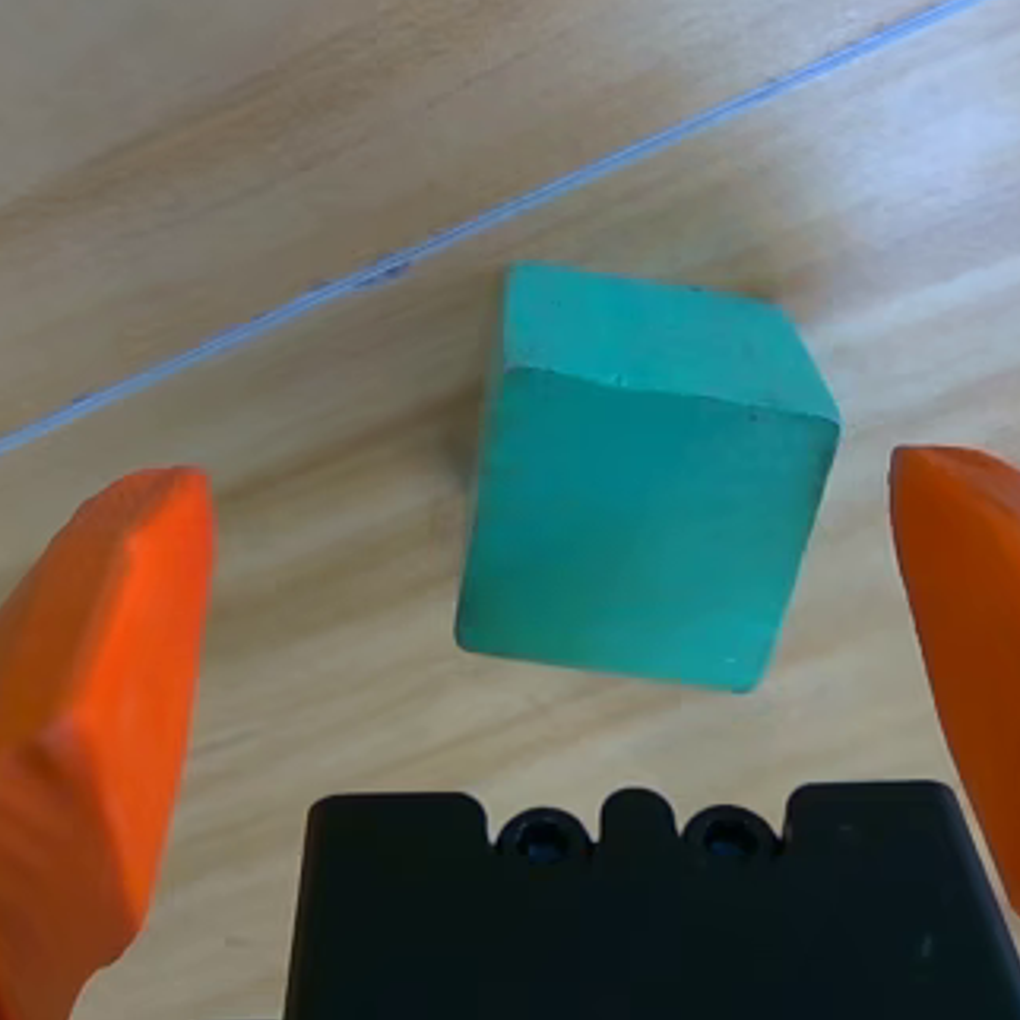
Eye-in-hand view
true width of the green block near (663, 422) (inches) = 1.6
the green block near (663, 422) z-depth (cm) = 14.5
